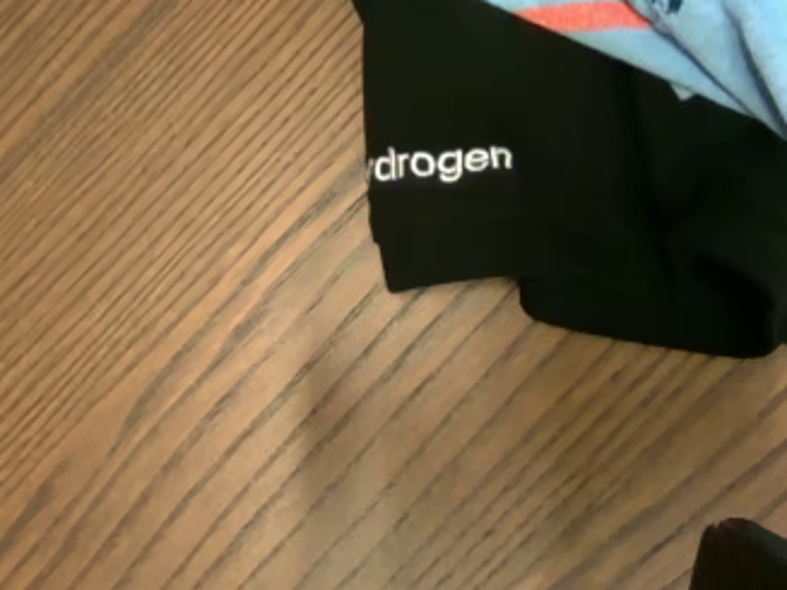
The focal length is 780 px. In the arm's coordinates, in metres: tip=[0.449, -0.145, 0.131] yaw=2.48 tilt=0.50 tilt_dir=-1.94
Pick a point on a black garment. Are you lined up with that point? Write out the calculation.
Black garment: pixel (571, 181)
Where the gripper would land: (401, 413)
Gap right in the picture ≈ 0.047 m
Gap up in the picture ≈ 0.066 m
Picture right, in the arm's axes = (cos(yaw), sin(yaw)) = (cos(2.48), sin(2.48)) = (-0.789, 0.614)
Picture up, in the arm's axes = (-sin(yaw), cos(yaw)) = (-0.614, -0.789)
Move = gap right · picture right + gap up · picture up = 0.047 · (-0.789, 0.614) + 0.066 · (-0.614, -0.789) = (-0.078, -0.023) m
Goal = tip + move = (0.449, -0.145) + (-0.078, -0.023) = (0.371, -0.168) m
Length of the move = √((-0.078)² + (-0.023)²) = 0.081 m
Lined up (within 0.02 m)? 0.081 ≥ 0.02, so no
